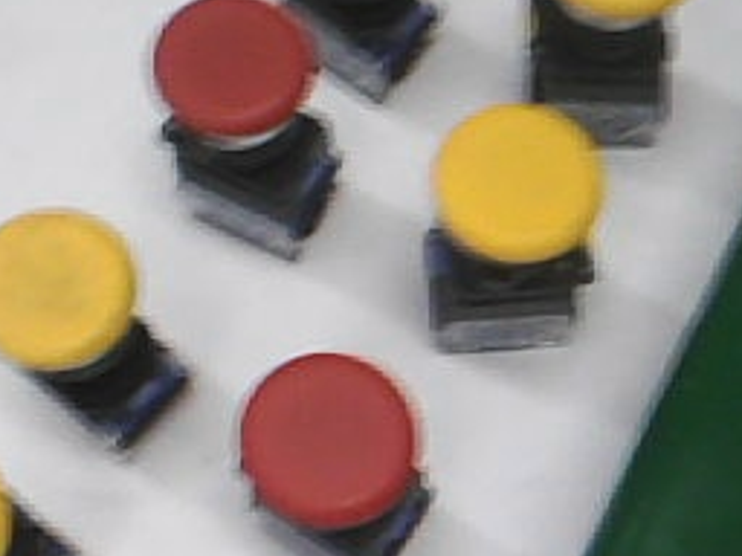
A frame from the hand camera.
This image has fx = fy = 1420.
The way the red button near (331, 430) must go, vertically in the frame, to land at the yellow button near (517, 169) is up.
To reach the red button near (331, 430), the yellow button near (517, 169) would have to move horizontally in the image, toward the left.
